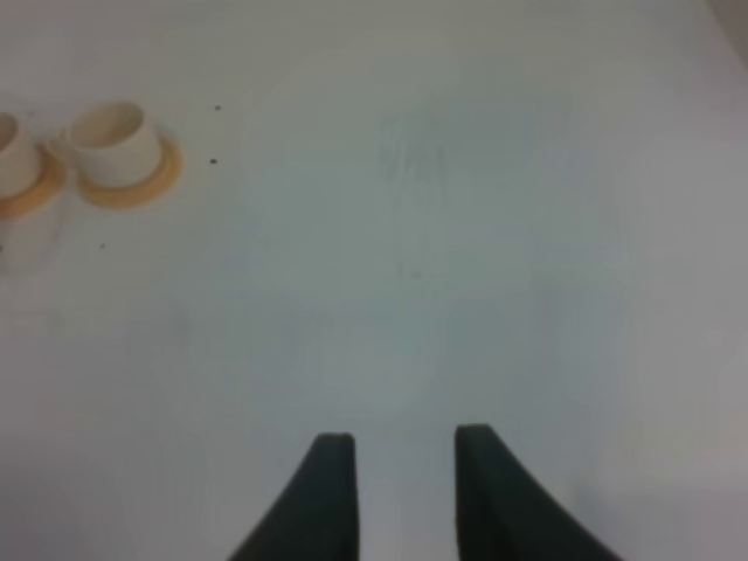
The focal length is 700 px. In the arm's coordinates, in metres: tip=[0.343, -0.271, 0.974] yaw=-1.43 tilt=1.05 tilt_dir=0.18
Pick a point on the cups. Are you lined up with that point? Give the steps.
Cups: at (113, 137)
Going straight down, the gripper lands: below the image
Offset right in the image ≈ -0.186 m
Offset up in the image ≈ 0.317 m
Image right, in the arm's axes = (cos(yaw), sin(yaw)) = (cos(-1.43), sin(-1.43)) = (0.140, -0.990)
Image up, in the arm's axes = (-sin(yaw), cos(yaw)) = (0.990, 0.140)
Move = offset right × image right + offset up × image up = -0.186 × (0.140, -0.990) + 0.317 × (0.990, 0.140) = (0.288, 0.229) m
Goal = tip + move = (0.343, -0.271) + (0.288, 0.229) = (0.631, -0.042) m
Length of the move = √(0.288² + 0.229²) = 0.368 m
Lined up (within 0.02 m)? 0.368 ≥ 0.02, so no
